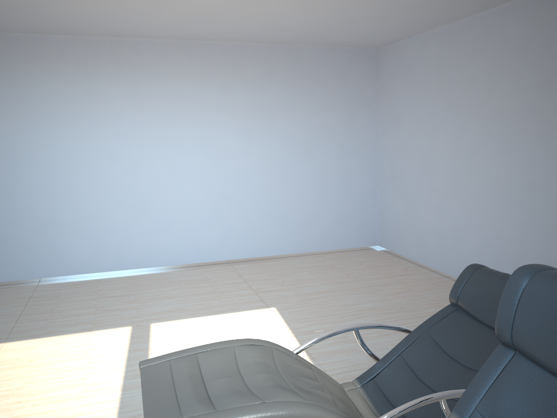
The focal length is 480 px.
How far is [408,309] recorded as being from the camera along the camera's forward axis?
187 inches

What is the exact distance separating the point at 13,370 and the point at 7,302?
1.83 m

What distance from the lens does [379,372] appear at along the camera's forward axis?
2.61 m

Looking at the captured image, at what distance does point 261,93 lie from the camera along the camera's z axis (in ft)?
21.3

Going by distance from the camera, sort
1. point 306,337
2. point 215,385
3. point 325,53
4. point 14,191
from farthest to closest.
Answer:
point 325,53 > point 14,191 > point 306,337 > point 215,385

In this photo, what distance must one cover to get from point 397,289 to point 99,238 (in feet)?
12.1

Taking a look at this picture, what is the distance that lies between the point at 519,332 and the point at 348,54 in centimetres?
582

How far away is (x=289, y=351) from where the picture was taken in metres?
2.47

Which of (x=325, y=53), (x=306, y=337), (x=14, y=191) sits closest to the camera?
(x=306, y=337)

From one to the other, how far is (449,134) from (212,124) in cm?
295

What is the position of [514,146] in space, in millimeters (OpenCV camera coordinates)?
(2287, -608, 4668)

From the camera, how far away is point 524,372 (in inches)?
61.3

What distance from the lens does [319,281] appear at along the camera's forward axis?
5.72 meters

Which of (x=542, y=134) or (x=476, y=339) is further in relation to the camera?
(x=542, y=134)

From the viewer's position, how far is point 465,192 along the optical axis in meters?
5.39

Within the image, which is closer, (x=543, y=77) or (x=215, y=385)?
(x=215, y=385)

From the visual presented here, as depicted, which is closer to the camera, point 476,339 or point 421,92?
point 476,339

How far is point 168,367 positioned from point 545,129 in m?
3.87

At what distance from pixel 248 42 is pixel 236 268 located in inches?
117

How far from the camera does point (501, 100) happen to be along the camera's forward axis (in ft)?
15.7

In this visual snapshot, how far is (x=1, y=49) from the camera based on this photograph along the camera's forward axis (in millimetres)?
5492

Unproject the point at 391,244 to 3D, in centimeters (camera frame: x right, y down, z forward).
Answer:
(163, 52, 698)

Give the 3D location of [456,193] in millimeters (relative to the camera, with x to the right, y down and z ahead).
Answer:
(2044, -178, 5534)
